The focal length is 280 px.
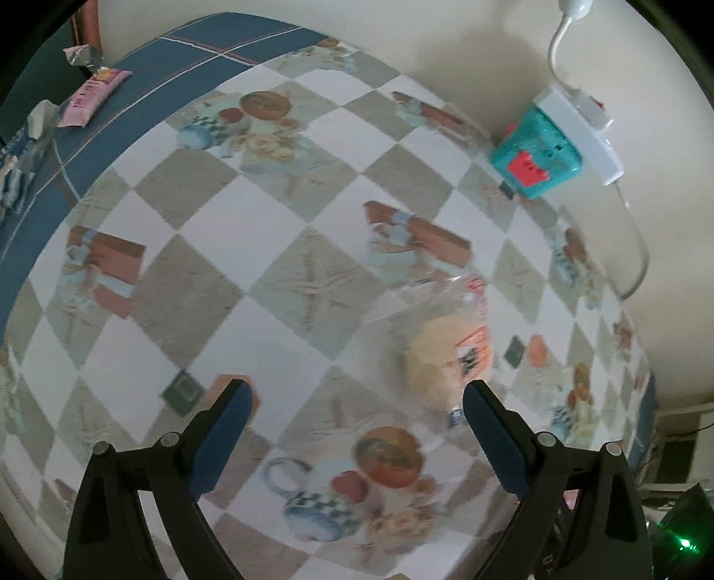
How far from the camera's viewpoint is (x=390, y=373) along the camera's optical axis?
169 millimetres

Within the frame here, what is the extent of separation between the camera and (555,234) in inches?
10.23

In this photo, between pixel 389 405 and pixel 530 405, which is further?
pixel 530 405

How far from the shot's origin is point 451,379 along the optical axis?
0.437 feet

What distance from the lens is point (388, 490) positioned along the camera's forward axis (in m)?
0.151

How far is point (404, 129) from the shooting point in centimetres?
22.3

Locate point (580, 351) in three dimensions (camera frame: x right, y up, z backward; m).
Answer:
(0.257, -0.051, -0.232)

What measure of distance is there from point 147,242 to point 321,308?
12.9 centimetres

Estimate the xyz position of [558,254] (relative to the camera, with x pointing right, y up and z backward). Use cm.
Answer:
(23.7, 6.1, -25.2)

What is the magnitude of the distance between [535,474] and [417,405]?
118 mm

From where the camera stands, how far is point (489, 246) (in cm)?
21.7

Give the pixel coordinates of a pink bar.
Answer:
(91, 101)

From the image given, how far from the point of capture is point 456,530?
15.5 centimetres

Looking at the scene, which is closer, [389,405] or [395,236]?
[389,405]

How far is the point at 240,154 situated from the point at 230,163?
0.037ft

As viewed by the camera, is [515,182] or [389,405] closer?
[389,405]

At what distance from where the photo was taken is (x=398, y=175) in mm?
205

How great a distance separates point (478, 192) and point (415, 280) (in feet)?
0.420
